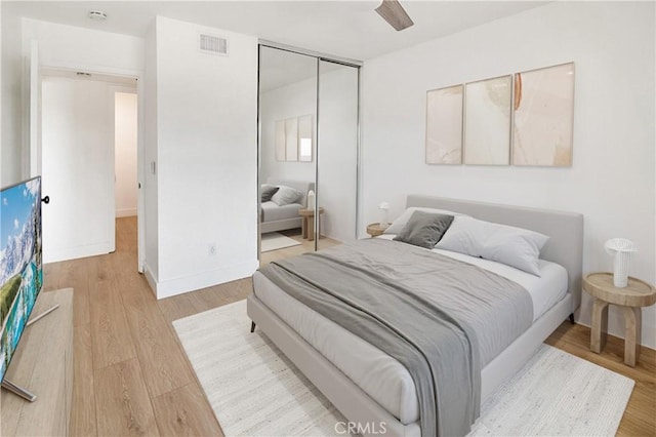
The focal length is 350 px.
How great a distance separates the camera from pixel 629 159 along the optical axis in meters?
2.52

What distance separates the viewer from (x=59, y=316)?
5.74 feet

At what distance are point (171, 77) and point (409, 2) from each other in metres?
2.14

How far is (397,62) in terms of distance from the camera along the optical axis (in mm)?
4156

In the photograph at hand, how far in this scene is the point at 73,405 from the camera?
1896 millimetres

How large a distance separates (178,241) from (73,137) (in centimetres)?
243

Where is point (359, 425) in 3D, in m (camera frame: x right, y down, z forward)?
(0.14, 0.92, 1.58)

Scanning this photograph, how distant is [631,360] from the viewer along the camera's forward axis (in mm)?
2289

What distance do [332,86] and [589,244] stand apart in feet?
10.7

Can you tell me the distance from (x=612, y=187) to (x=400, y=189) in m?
2.06

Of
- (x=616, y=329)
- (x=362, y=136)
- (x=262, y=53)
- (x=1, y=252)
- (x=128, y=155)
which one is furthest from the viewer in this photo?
(x=128, y=155)

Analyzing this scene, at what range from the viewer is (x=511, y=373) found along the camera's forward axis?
2.00 m

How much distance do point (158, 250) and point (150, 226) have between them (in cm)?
51

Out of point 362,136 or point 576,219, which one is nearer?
point 576,219

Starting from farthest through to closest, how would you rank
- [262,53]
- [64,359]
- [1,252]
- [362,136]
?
[362,136], [262,53], [64,359], [1,252]

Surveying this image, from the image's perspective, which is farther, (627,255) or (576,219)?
(576,219)

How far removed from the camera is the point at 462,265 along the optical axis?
2553mm

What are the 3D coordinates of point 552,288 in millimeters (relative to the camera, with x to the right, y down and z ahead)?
(1578, 492, 2482)

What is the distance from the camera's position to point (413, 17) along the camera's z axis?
10.3 feet

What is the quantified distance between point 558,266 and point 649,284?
1.72 feet

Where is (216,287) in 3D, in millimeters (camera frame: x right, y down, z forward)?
(-1134, 705, 3609)

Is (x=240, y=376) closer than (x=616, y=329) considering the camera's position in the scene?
Yes

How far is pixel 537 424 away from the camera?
179 cm
